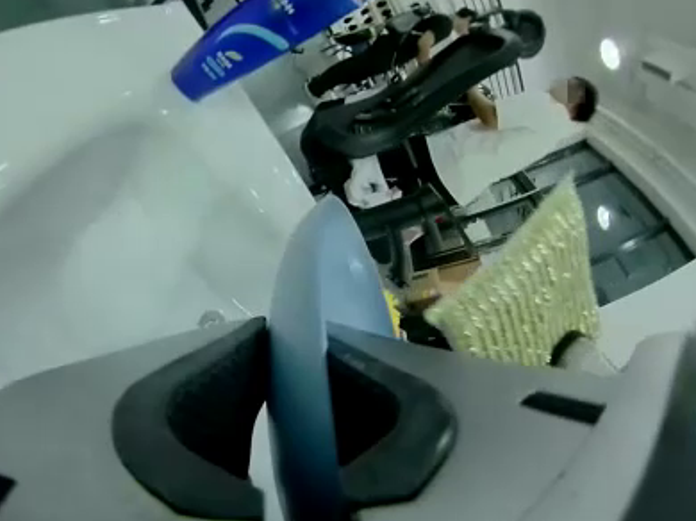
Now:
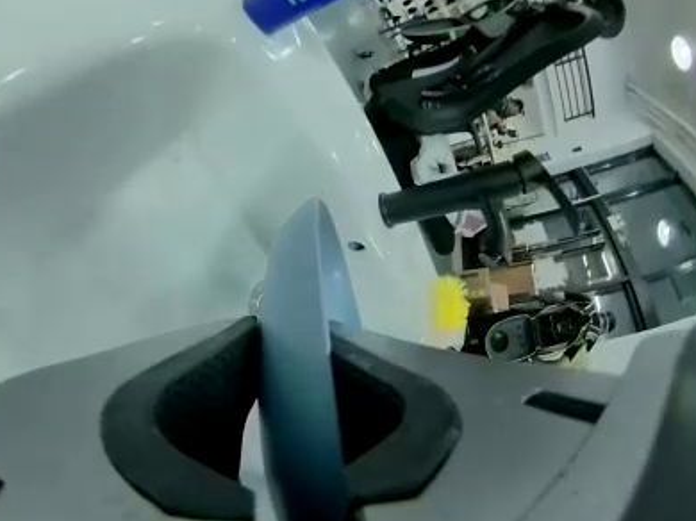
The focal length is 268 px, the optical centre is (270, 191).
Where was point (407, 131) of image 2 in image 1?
[340, 155]
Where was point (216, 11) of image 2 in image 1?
[148, 86]
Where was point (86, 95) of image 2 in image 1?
[50, 185]
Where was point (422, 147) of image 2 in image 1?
[354, 169]
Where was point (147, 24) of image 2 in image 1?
[91, 113]
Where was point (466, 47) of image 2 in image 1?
[395, 72]
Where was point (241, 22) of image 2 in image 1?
[171, 93]
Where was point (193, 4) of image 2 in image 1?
[129, 85]
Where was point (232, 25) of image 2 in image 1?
[163, 98]
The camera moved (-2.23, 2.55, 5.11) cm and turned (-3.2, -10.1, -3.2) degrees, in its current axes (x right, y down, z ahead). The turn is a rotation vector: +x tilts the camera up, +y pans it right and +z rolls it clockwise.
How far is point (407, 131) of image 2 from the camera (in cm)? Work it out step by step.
Match in image 1: (340, 155)
Lens distortion: too large to triangulate
Depth ≈ 67.7 cm
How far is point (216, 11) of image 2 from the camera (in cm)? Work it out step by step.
Match in image 1: (148, 86)
Lens distortion: too large to triangulate
Depth ≈ 17.9 cm
